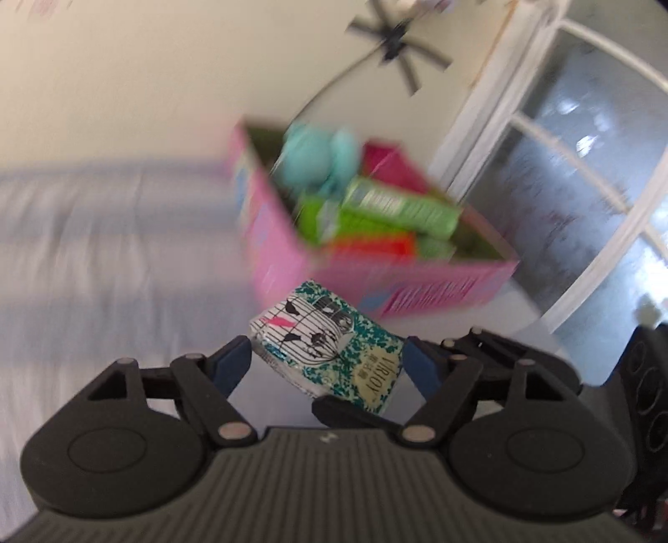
<question>How far back from the lens is the striped bedsheet @ [104, 250]?</question>
<answer>0.215 metres</answer>
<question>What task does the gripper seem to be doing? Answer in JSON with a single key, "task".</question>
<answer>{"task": "moving a small patterned packet, probably to or from the pink box"}</answer>
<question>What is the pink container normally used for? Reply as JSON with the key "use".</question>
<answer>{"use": "holding or storing things"}</answer>
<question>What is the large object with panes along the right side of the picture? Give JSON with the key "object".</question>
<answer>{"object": "a window with a white frame"}</answer>
<question>If I'm looking through this camera, how far away is pixel [294, 137]?</question>
<answer>0.337 metres</answer>
